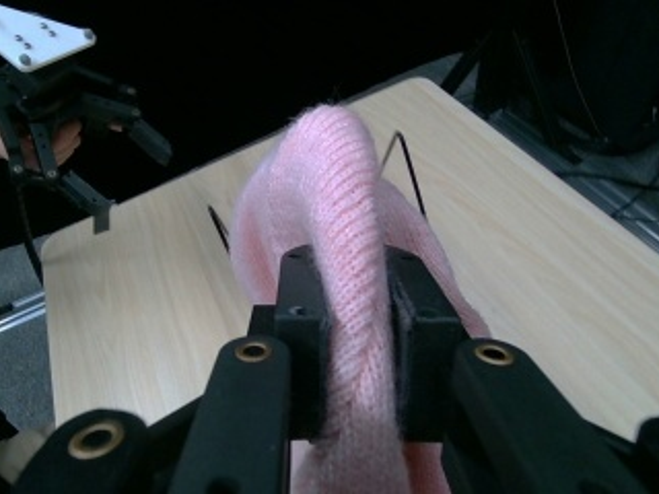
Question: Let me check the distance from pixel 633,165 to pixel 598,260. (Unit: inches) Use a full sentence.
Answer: Pixel 598,260 lies at a distance from pixel 633,165 of about 46.9 inches.

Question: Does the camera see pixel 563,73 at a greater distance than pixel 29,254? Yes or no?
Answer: Yes.

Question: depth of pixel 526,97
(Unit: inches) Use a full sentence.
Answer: Seen from the camera, pixel 526,97 lies at a depth of 61.1 inches.

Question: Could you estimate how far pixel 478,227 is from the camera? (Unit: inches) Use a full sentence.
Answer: From the viewpoint of this photo, pixel 478,227 is 19.8 inches away.

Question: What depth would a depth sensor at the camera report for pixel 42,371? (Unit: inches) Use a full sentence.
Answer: The scene depth at pixel 42,371 is 47.0 inches.

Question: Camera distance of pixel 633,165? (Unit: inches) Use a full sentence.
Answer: Seen from the camera, pixel 633,165 lies at a depth of 55.8 inches.

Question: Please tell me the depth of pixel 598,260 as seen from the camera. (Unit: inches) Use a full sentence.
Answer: The z-distance from the camera to pixel 598,260 is 18.2 inches.

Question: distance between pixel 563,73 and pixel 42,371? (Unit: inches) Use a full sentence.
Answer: Measured in 3D, the distance from pixel 563,73 to pixel 42,371 is 69.3 inches.

